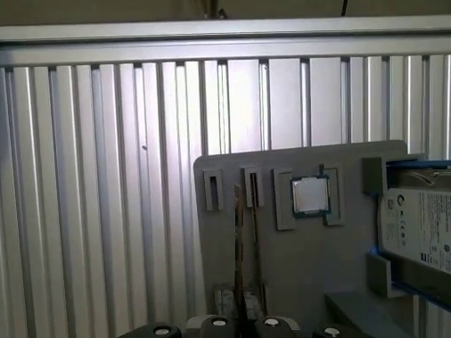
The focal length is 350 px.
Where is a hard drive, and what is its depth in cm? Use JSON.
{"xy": [438, 206], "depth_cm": 24.9}
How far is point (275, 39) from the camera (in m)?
0.328
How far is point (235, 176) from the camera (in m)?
0.327
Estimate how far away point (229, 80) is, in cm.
33.0
